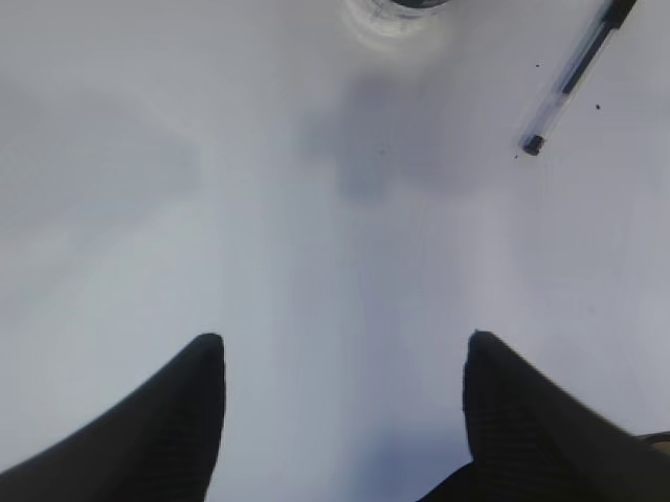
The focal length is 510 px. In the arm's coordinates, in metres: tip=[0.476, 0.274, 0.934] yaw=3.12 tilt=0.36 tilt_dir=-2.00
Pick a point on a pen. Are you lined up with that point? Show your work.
Pen: pixel (597, 44)
Going straight down, the gripper lands at: (297, 280)
Offset right in the image ≈ 0.167 m
Offset up in the image ≈ 0.132 m
Image right, in the arm's axes = (cos(yaw), sin(yaw)) = (cos(3.12), sin(3.12)) = (-1.000, 0.022)
Image up, in the arm's axes = (-sin(yaw), cos(yaw)) = (-0.022, -1.000)
Move = offset right · image right + offset up · image up = 0.167 · (-1.000, 0.022) + 0.132 · (-0.022, -1.000) = (-0.170, -0.128) m
Target = tip + move = (0.476, 0.274) + (-0.170, -0.128) = (0.306, 0.146) m
Distance to move = √((-0.170)² + (-0.128)²) = 0.213 m
Lined up (within 0.02 m)? 0.213 ≥ 0.02, so no
